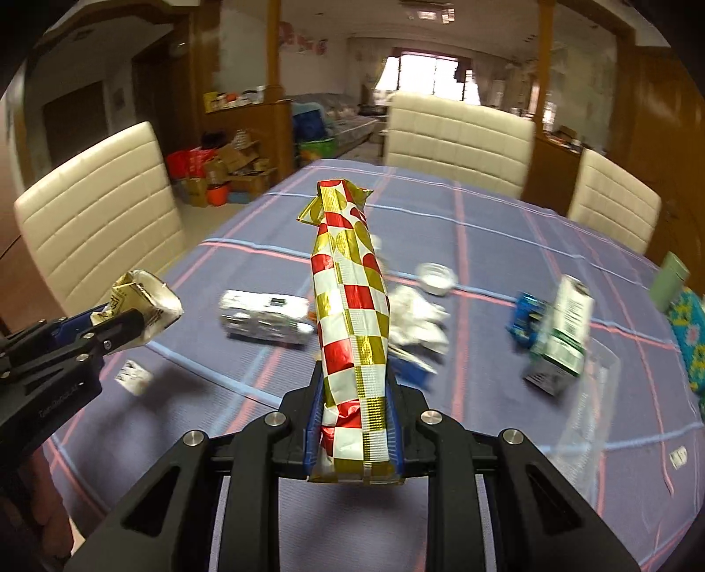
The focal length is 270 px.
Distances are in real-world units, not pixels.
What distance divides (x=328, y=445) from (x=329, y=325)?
0.048 meters

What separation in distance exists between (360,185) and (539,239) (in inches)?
13.21

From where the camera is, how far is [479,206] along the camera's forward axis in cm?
44.1

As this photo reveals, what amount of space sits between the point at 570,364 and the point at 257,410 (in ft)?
0.771

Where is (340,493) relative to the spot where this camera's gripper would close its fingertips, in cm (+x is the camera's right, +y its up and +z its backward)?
(-0.8, -8.3, -0.6)

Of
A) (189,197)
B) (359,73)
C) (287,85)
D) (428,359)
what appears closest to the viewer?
(428,359)

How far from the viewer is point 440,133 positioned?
1.899 feet

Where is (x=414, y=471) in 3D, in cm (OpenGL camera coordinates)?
(1.7, -4.9, -6.4)

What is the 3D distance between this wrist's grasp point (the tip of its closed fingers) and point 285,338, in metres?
0.097

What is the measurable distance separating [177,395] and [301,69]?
14.886 feet

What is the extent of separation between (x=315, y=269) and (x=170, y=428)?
0.164 meters

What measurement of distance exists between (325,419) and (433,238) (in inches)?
12.03

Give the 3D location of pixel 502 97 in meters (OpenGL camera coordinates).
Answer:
(2.771, 3.739, -3.360)

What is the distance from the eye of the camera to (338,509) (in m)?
0.127

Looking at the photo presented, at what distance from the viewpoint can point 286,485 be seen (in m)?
0.136

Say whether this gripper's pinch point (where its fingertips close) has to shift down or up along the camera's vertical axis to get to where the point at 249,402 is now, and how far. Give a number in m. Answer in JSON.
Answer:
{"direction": "down", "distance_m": 0.039}

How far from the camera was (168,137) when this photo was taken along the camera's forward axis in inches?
78.58

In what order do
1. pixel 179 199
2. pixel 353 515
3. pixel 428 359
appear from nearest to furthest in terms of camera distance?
pixel 353 515
pixel 428 359
pixel 179 199

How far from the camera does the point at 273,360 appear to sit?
0.673 ft

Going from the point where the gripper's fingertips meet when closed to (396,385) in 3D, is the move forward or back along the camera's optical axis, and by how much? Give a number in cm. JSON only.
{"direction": "back", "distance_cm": 3.4}

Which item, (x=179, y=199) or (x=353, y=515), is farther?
(x=179, y=199)

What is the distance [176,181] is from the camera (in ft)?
6.699

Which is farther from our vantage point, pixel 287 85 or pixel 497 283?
pixel 287 85

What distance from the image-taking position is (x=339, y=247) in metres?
0.134

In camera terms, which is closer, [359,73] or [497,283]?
[497,283]

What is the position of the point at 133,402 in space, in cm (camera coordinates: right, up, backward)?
(-18.4, -8.7, -15.9)

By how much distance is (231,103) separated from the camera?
1.799 m
